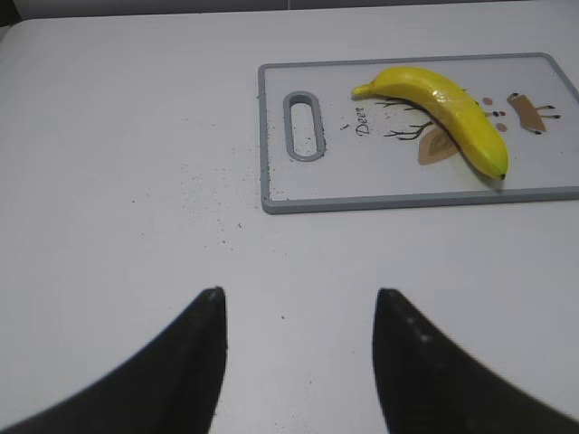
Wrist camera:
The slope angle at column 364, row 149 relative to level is 1°.
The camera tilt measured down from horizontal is 53°.
